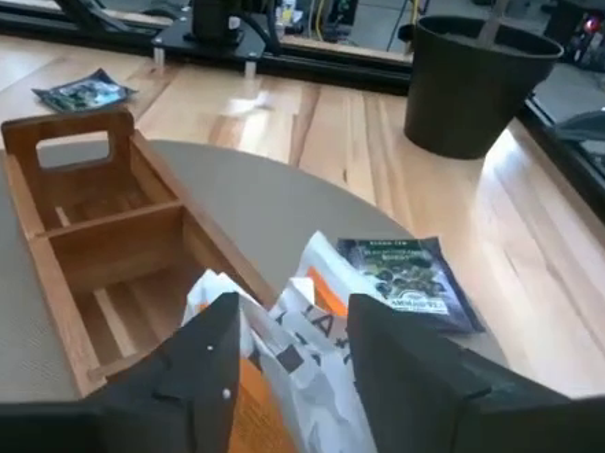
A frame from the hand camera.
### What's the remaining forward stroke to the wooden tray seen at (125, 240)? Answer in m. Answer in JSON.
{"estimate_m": 0.100}

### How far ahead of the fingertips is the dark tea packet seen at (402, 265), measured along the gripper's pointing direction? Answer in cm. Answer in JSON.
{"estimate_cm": 14.9}

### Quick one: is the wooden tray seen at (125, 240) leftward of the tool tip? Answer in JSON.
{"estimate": true}

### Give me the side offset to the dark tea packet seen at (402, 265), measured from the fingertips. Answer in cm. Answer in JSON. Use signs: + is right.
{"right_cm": 7.7}

